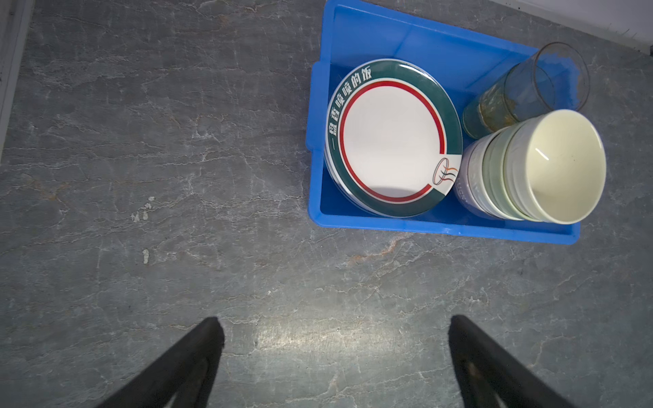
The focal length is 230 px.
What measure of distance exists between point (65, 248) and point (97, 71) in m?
0.21

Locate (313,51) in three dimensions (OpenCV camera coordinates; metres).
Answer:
(-0.026, -0.213, 0.352)

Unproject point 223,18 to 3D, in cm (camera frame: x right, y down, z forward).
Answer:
(-15.4, -24.5, 33.0)

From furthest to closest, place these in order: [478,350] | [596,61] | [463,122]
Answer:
1. [596,61]
2. [463,122]
3. [478,350]

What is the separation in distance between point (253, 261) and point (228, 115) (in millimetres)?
194

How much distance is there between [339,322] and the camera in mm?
335

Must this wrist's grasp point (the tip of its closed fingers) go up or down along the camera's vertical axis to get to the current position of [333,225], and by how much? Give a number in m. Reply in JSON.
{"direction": "up", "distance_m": 0.027}

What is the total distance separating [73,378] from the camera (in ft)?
0.89

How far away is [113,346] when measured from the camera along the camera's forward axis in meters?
0.28

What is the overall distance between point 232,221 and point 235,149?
0.09 meters

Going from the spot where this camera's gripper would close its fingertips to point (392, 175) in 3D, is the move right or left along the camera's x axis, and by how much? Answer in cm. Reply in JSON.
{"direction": "right", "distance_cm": 8.8}

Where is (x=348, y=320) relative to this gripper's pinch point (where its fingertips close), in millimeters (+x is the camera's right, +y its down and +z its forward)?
(28, 113, 243)

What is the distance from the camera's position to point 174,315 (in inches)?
11.63

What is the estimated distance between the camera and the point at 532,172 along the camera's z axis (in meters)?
0.30

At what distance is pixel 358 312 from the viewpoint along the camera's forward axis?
34.1 cm

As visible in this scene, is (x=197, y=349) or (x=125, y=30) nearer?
(x=197, y=349)

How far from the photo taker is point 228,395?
30.2 cm

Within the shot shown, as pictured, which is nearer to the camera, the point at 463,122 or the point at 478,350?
the point at 478,350

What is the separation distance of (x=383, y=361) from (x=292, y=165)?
30.4 cm

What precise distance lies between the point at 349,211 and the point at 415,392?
0.28 metres

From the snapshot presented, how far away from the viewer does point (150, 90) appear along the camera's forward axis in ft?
1.00

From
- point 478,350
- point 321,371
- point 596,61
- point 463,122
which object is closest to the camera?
point 478,350

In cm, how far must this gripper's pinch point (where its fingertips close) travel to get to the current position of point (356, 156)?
24.2

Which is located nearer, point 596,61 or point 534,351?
point 534,351

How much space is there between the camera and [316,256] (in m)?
0.33

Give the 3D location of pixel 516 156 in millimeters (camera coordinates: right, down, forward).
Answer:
(198, -44, 245)

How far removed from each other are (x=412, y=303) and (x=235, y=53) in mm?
437
